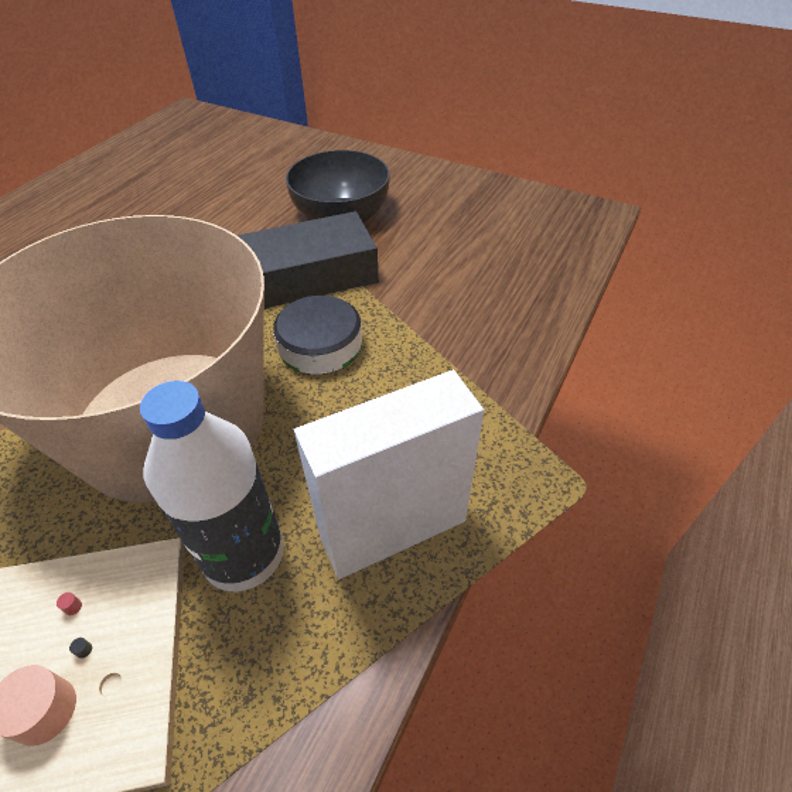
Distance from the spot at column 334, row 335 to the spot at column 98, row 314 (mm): 211 millimeters
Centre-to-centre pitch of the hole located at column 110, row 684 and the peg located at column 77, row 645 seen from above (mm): 32 millimeters
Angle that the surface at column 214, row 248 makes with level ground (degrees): 79 deg
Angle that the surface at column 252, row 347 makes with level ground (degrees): 79 deg
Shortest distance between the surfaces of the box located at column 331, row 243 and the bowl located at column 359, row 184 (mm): 12 millimeters
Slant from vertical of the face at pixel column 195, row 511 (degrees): 1 deg
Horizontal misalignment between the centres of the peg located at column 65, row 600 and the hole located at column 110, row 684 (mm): 65 millimeters
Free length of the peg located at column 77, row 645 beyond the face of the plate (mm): 10 millimeters
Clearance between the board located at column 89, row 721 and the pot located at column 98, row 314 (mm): 39 millimeters
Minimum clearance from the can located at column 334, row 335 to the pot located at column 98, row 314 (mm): 28 millimeters
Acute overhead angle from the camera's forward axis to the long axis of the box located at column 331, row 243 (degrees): 71 deg
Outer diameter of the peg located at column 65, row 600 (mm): 12 millimeters
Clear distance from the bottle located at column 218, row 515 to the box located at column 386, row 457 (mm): 28 millimeters
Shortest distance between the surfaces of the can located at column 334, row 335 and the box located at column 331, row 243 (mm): 36 millimeters
